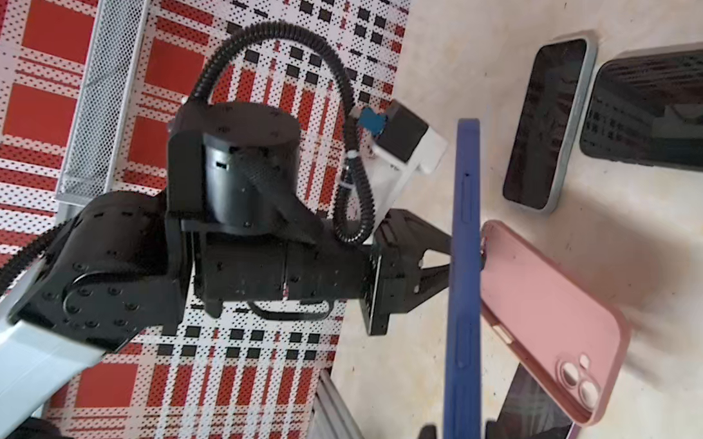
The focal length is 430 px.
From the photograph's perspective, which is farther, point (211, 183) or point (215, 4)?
point (215, 4)

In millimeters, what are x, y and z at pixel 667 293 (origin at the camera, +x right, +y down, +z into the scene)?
(201, 45, 241)

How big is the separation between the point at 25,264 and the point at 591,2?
47.4cm

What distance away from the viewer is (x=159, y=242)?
303mm

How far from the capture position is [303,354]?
873 millimetres

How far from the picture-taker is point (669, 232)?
24.5 cm

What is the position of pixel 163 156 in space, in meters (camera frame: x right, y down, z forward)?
(-0.284, -0.096, 0.773)

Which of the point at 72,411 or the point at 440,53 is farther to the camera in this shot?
the point at 72,411

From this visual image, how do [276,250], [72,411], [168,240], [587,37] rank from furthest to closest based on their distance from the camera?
1. [72,411]
2. [587,37]
3. [276,250]
4. [168,240]

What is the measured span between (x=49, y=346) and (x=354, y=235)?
18.9 cm

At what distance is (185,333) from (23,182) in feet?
0.989

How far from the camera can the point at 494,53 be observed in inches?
19.13

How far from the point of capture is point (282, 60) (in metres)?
0.803

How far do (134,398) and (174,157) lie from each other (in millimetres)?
664

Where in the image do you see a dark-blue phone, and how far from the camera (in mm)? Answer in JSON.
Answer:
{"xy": [465, 264], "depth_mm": 105}

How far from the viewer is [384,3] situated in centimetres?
83.9

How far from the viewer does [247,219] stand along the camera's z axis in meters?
0.282

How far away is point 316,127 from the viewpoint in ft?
2.728
